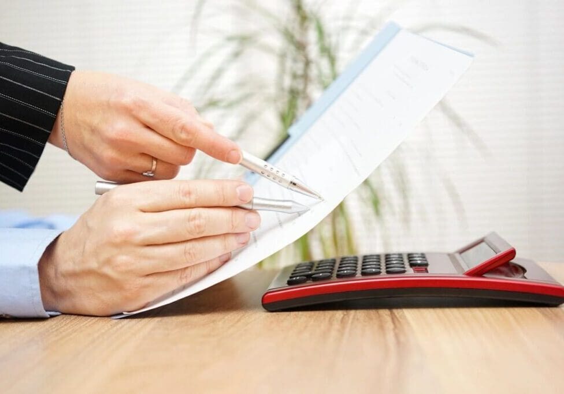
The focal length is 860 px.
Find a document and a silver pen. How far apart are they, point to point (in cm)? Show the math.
Document: at (345, 138), depth ≈ 58.2 cm
Silver pen: at (250, 205), depth ≈ 53.5 cm
Gap across the image ≈ 7.7 cm
Depth gap = 58.2 - 53.5 = 4.7 cm
Distance = sqrt(gap across the image^2 + depth gap^2) = sqrt(7.7^2 + 4.7^2) = 9.0 cm
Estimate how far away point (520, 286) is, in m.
0.504
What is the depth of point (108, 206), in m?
0.527
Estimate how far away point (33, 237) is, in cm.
55.8
